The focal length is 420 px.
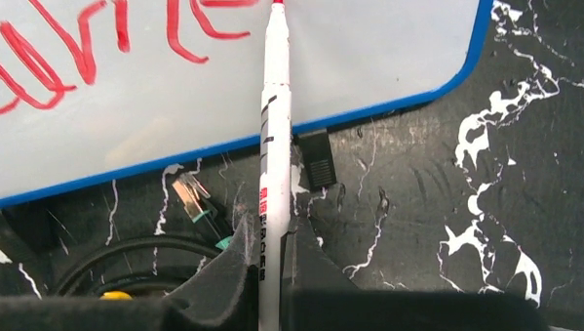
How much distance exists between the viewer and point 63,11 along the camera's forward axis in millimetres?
136

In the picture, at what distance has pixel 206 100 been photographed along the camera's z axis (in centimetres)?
17.2

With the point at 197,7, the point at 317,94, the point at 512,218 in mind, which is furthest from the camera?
the point at 512,218

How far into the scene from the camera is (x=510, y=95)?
0.692 ft

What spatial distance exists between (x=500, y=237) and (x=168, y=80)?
0.17 metres

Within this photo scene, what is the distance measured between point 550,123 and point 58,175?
237 millimetres

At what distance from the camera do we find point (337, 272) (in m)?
0.09

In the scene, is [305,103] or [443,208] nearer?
[305,103]

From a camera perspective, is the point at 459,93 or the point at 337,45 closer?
the point at 337,45

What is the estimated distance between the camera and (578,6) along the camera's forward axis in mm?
211

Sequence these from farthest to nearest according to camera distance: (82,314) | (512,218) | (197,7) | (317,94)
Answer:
(512,218) → (317,94) → (197,7) → (82,314)

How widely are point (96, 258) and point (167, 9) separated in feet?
0.41

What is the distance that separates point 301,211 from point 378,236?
0.135 feet

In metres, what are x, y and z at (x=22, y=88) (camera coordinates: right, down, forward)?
(-0.098, -0.028, 0.155)

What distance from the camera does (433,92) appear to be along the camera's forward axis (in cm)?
18.4

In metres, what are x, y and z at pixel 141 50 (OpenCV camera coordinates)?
(-0.053, -0.040, 0.150)

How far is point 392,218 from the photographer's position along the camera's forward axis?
212 mm

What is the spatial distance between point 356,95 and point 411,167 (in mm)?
56

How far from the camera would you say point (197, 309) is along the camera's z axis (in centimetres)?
6.9

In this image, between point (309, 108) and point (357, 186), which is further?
point (357, 186)

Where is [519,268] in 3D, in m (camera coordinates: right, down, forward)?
(0.114, 0.051, 0.206)

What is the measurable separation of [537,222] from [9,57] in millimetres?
236

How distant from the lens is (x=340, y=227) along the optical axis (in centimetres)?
21.4
